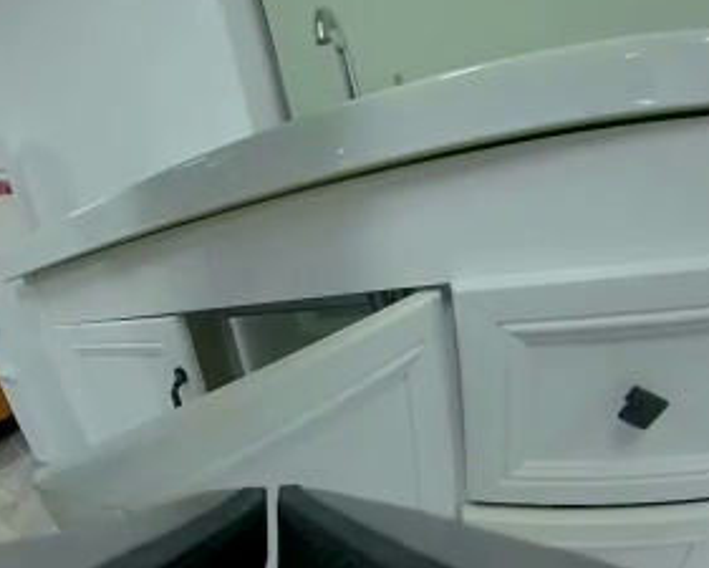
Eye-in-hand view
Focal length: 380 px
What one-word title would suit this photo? Vanity
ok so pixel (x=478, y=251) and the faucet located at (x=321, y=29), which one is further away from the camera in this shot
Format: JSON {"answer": "faucet located at (x=321, y=29)"}
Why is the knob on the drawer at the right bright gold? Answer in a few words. It's dark, not gold.
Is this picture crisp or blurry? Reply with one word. Blurry
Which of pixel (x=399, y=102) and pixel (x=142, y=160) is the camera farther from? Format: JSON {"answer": "pixel (x=142, y=160)"}
